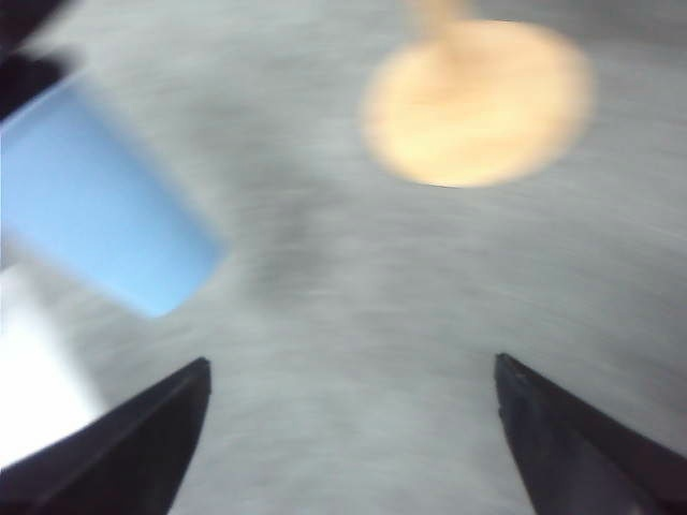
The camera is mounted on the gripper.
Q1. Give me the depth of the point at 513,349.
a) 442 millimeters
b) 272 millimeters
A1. b

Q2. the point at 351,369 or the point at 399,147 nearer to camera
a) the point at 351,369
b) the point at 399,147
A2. a

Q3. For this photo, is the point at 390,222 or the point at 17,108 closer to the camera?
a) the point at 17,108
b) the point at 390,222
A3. a

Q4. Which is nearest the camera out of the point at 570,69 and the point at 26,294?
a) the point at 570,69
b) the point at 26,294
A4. a

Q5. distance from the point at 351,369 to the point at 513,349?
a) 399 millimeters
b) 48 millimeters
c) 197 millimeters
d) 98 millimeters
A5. d

